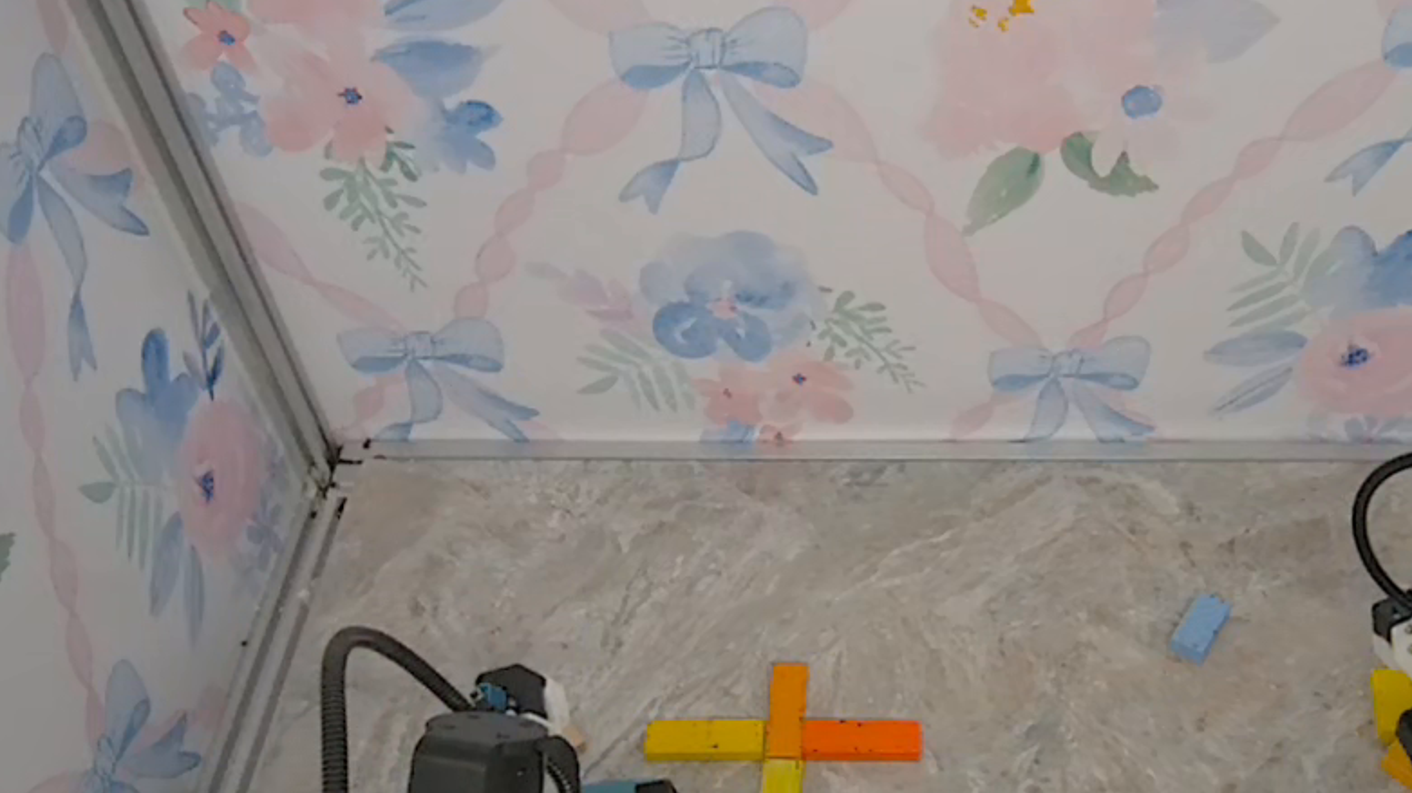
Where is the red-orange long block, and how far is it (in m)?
(823, 737), 1.023 m
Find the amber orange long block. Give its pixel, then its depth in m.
(792, 705), 1.052 m
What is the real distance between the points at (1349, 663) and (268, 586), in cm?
92.2
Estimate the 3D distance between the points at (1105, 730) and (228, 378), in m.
0.77
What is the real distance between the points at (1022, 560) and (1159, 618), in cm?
12.5
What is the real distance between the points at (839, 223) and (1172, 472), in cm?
37.8
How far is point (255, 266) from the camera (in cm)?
109.4
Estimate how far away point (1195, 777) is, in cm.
101.9
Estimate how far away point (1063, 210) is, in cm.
107.4
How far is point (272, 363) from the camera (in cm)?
115.3
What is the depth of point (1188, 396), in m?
1.22
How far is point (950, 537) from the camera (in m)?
1.17
